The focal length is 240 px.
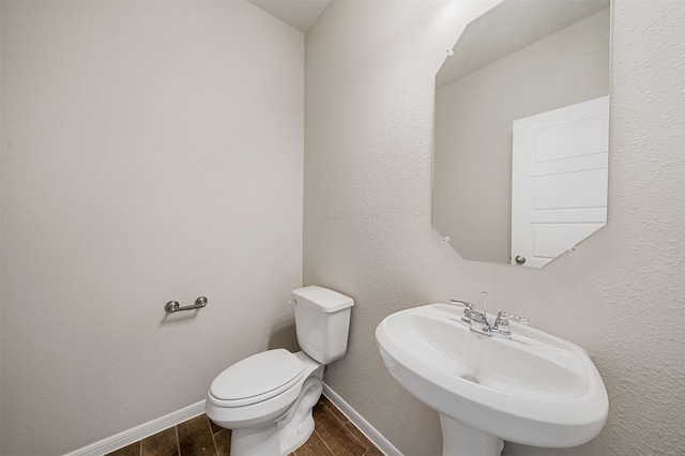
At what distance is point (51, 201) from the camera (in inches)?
41.3

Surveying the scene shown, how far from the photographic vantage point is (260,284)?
5.28 ft

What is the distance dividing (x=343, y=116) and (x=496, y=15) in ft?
2.64

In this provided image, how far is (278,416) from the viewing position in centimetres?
107

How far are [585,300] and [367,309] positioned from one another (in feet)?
2.79

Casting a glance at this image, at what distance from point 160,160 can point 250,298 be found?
0.95 m

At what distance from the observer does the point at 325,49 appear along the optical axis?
1575 millimetres

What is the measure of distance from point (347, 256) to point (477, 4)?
3.95 ft

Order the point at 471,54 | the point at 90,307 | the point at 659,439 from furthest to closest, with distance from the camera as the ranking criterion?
the point at 90,307, the point at 471,54, the point at 659,439

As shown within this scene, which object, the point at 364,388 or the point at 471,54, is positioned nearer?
the point at 471,54

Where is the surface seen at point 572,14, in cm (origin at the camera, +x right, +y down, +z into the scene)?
(67, -62, 70)

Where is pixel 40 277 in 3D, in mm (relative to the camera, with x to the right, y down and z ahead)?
(-1306, 215, 1035)

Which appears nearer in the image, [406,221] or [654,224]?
[654,224]

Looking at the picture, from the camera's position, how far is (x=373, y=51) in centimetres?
125

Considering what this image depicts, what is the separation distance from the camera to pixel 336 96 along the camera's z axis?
148 cm

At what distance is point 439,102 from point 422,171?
0.28m

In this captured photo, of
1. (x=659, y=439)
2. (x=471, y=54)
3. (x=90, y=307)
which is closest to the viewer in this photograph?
(x=659, y=439)

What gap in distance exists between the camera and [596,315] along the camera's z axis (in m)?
0.64

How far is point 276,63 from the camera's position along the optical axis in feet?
5.43

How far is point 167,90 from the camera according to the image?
128cm

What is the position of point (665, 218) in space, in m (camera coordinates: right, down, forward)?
(0.74, -0.02, 0.55)

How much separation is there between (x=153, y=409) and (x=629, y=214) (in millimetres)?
2109
